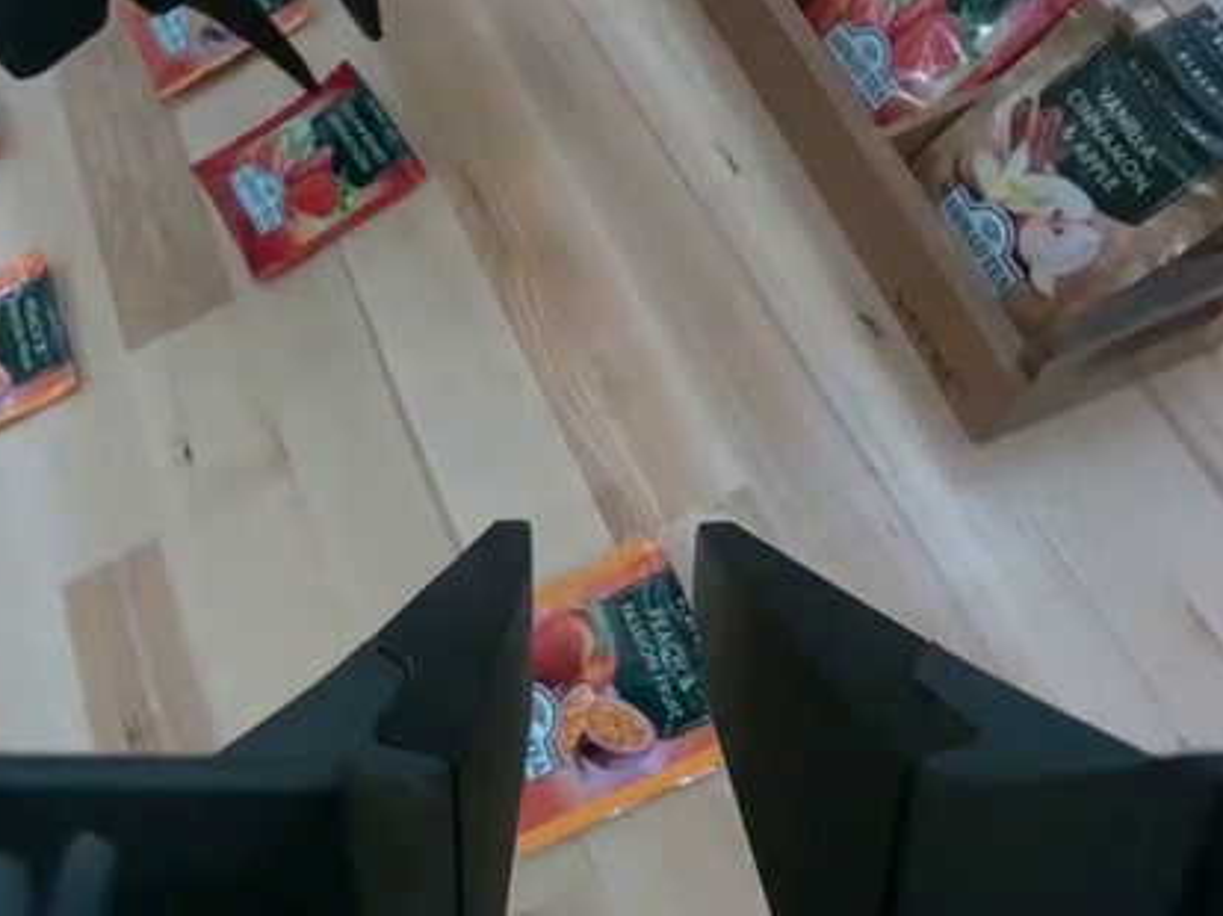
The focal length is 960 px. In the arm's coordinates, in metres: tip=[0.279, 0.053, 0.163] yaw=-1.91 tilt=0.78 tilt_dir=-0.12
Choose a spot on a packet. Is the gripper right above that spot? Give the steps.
Packet: pixel (621, 737)
Spot straight below the gripper: (693, 693)
Gap right in the picture ≈ -0.020 m
Gap up in the picture ≈ -0.011 m
Picture right, in the arm's axes = (cos(yaw), sin(yaw)) = (cos(-1.91), sin(-1.91)) = (-0.333, -0.943)
Picture up, in the arm's axes = (-sin(yaw), cos(yaw)) = (0.943, -0.333)
Move = gap right · picture right + gap up · picture up = -0.020 · (-0.333, -0.943) + (-0.011) · (0.943, -0.333) = (-0.004, 0.023) m
Goal = tip + move = (0.279, 0.053) + (-0.004, 0.023) = (0.275, 0.076) m
Distance to move = √((-0.004)² + 0.023²) = 0.023 m
Lined up (within 0.02 m)? 0.023 ≥ 0.02, so no
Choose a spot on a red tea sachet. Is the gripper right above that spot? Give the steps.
Red tea sachet: pixel (320, 166)
Spot straight below the gripper: (693, 693)
Gap right in the picture ≈ -0.127 m
Gap up in the picture ≈ 0.194 m
Picture right, in the arm's axes = (cos(yaw), sin(yaw)) = (cos(-1.91), sin(-1.91)) = (-0.333, -0.943)
Picture up, in the arm's axes = (-sin(yaw), cos(yaw)) = (0.943, -0.333)
Move = gap right · picture right + gap up · picture up = -0.127 · (-0.333, -0.943) + 0.194 · (0.943, -0.333) = (0.225, 0.055) m
Goal = tip + move = (0.279, 0.053) + (0.225, 0.055) = (0.504, 0.108) m
Distance to move = √(0.225² + 0.055²) = 0.232 m
Lined up (within 0.02 m)? 0.232 ≥ 0.02, so no
